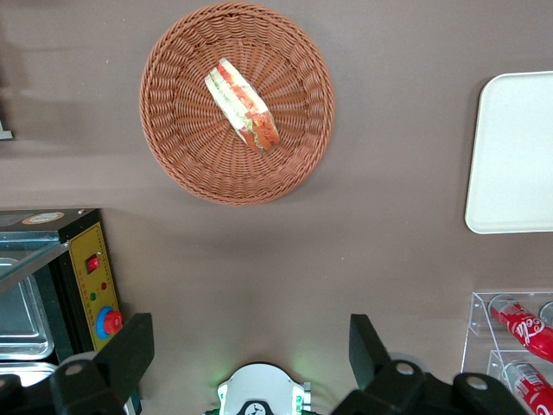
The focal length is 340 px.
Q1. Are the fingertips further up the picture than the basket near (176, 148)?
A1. no

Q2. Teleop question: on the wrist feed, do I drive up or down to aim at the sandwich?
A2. up

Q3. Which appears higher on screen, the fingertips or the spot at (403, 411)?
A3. the fingertips

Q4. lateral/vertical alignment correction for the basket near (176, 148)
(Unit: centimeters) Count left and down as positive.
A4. (+15.4, -9.1)

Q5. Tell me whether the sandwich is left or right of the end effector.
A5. left

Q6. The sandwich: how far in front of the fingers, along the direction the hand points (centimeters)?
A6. 30.5

